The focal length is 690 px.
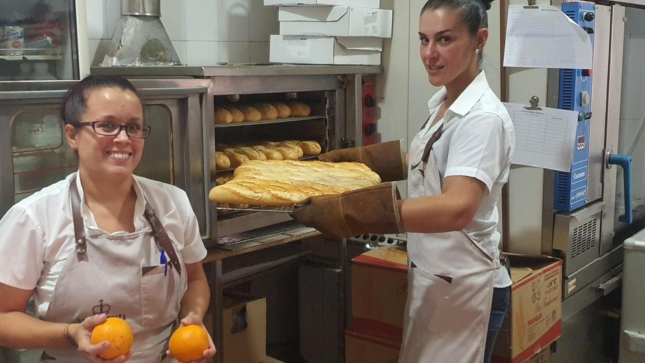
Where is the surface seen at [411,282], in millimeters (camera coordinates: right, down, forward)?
(285, 324, 2227)

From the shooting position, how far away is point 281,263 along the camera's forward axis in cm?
322

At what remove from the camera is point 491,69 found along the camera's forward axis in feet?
9.42

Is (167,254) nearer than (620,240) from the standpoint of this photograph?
Yes

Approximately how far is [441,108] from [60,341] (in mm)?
1308

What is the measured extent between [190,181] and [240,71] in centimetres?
46

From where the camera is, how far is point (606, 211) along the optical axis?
309 cm

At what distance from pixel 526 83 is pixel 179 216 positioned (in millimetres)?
1585

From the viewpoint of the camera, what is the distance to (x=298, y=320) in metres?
3.57

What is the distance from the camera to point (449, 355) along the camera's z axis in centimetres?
212

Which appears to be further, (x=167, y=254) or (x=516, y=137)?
(x=516, y=137)

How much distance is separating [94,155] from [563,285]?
2.01 m

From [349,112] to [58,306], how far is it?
5.86ft

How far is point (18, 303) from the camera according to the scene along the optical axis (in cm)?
160

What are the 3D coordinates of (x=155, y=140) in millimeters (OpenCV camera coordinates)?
(-600, -147, 2468)

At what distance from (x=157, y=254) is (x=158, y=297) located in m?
0.11

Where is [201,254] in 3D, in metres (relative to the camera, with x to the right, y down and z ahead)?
(-0.34, 0.20, 1.91)

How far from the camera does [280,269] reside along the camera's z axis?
128 inches

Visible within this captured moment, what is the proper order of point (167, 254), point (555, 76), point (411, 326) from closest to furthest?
point (167, 254) → point (411, 326) → point (555, 76)

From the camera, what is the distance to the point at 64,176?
7.50 ft

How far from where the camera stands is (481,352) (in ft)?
7.02

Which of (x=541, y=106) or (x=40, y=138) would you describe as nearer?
(x=40, y=138)

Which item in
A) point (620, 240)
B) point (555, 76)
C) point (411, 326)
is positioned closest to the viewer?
point (411, 326)
